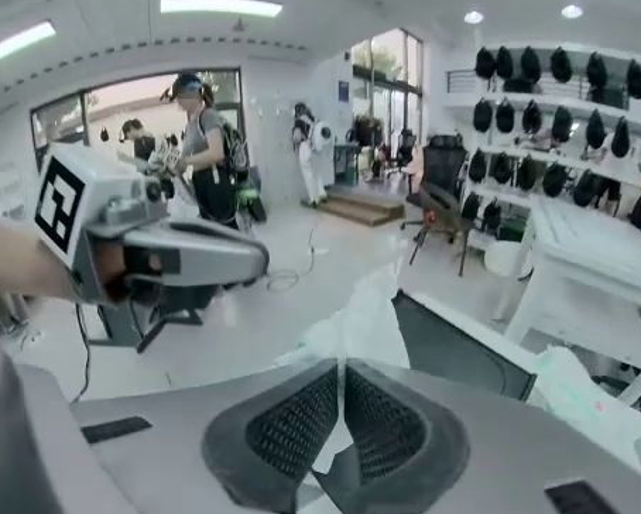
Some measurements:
From the lens, point (273, 122) is about 11 feet away.
The distance between the camera and point (379, 161) comes out to 16 feet.
The estimated depth of point (346, 246) from the camera is 7 feet.
Point (362, 198) sits 10 feet from the camera.
The distance between the lens and point (372, 252) is 7 feet.
From the camera's viewpoint, the farther of point (178, 294) and point (501, 365) is point (501, 365).
